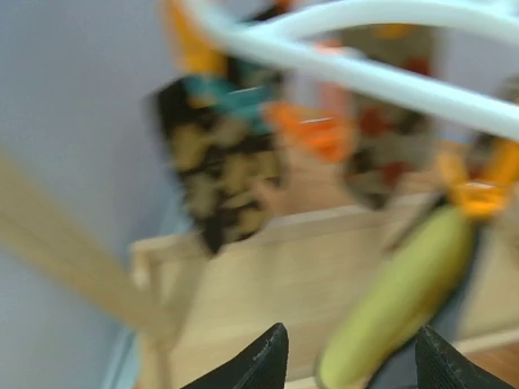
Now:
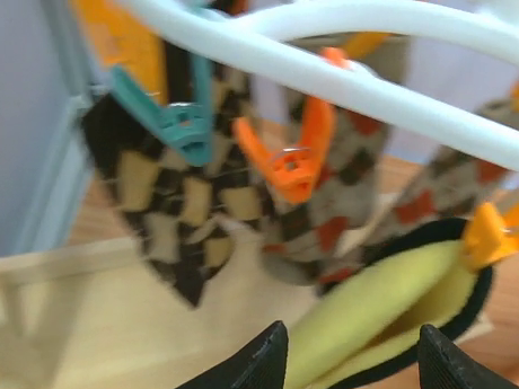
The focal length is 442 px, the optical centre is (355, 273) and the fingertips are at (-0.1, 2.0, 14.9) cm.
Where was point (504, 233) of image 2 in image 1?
[483, 190]
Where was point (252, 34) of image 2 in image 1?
[266, 35]
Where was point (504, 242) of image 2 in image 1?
[487, 199]
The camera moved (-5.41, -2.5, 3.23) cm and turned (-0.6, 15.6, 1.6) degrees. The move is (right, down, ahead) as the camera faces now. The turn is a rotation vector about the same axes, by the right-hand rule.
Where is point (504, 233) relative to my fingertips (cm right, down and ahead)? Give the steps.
Same point in image 1: (483, 190)
Lens distortion: small
Corrected for the turn = (483, 190) rotated by (0.6, -15.6, -1.6) degrees = (357, 187)
Parallax in x = 357 - 504 = -147 px
Pixels from centre = 357 - 355 = 2 px
Depth = (focal length * move right - pixels from centre * move ahead) / parallax = (442 * (-5.41) - 2 * 3.23) / (-147) = (-2391.22 - 6.46) / (-147) = -2397.68 / (-147) = 16.3 cm
Right of the camera = (x - centre x) * depth / focal length = (504 - 355) * 16.3 / 442 = 5.5 cm
Down from the camera = (y - centre y) * depth / focal length = (233 - 273) * 16.3 / 442 = -1.5 cm
From the fingertips = (right, down, depth) - fingertips = (5.5, -1.5, 16.3) - (-0.1, 2.0, 14.9) = (5.6, -3.5, 1.4) cm
Would closing now pinch that exact spot? no
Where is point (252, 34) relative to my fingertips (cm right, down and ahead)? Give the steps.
Same point in image 1: (266, 35)
Lens distortion: small
Corrected for the turn = (266, 35) rotated by (0.6, -15.6, -1.6) degrees = (121, 9)
Parallax in x = 121 - 252 = -131 px
Pixels from centre = 121 - 355 = -234 px
Depth = (focal length * move right - pixels from centre * move ahead) / parallax = (442 * (-5.41) - (-234) * 3.23) / (-131) = (-2391.22 - (-755.82)) / (-131) = -1635.4 / (-131) = 12.5 cm
Right of the camera = (x - centre x) * depth / focal length = (252 - 355) * 12.5 / 442 = -2.9 cm
Down from the camera = (y - centre y) * depth / focal length = (34 - 273) * 12.5 / 442 = -6.8 cm
From the fingertips = (right, down, depth) - fingertips = (-2.9, -6.8, 12.5) - (-0.1, 2.0, 14.9) = (-2.8, -8.8, -2.4) cm
Would closing now pinch that exact spot? no
